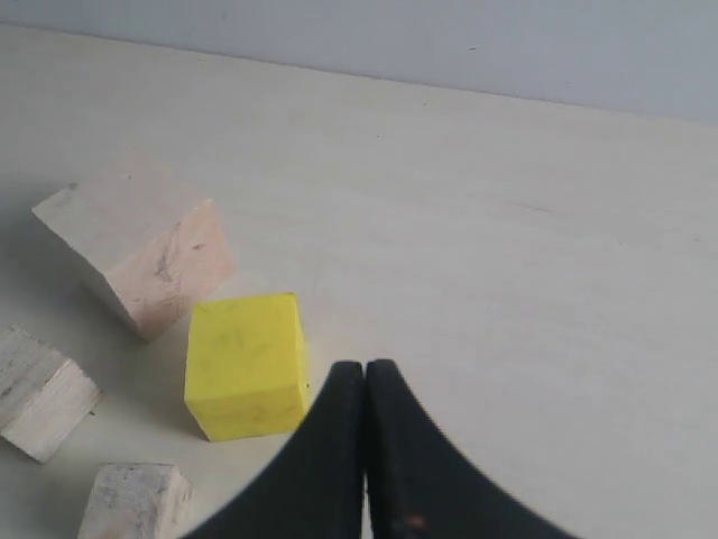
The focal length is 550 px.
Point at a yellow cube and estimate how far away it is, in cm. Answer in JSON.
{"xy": [245, 378], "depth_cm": 29.1}
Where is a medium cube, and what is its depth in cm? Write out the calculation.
Location: (138, 500)
Opposite edges: (89, 501), (189, 501)
Apparent size = 189 − 89 = 100 px
Physical size ≈ 5.1 cm
Distance from the camera = focal length × physical size / apparent size = 550 × 5.1 / 100 = 28.1 cm
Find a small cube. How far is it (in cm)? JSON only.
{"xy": [48, 393], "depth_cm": 30.9}
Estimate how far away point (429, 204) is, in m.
0.448
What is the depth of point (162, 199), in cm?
35.1
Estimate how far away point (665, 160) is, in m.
0.470
